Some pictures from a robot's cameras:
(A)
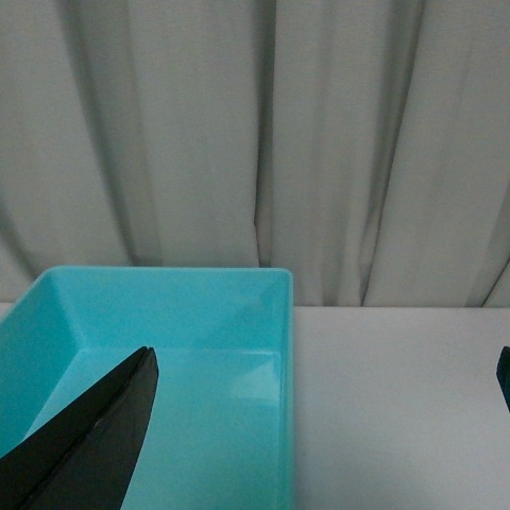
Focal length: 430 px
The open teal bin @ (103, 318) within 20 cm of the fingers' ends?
Nope
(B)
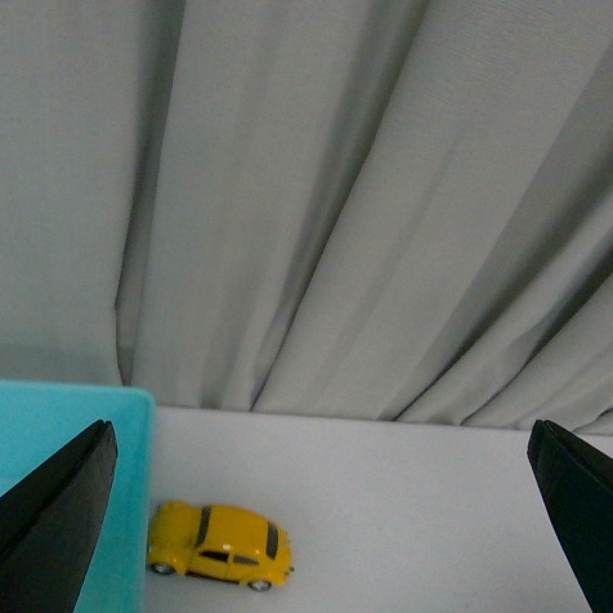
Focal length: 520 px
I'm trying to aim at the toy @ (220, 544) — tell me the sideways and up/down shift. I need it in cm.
left: 4, down: 24
